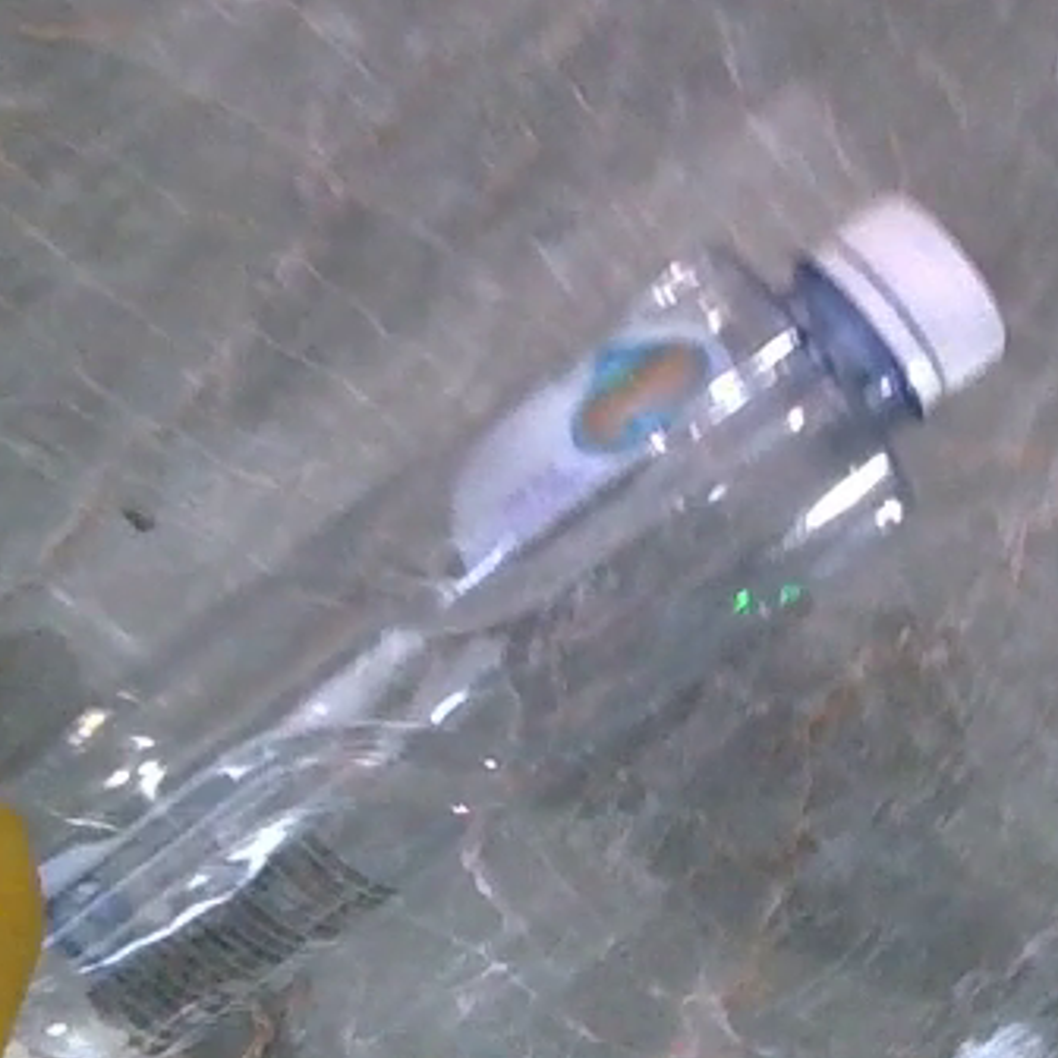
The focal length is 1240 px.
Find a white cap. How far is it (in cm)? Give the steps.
Position in the image: (895, 262)
Edges: (859, 215), (976, 375)
Size in the image = √((976 − 859)² + (375 − 215)²) = 198 px
Actual size ≈ 3.1 cm
Depth = focal length × actual size ÷ size in the image = 1240 × 3.1 ÷ 198 = 19.4 cm
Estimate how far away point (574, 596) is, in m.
0.228
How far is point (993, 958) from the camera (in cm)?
21.5
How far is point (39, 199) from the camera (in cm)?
24.6
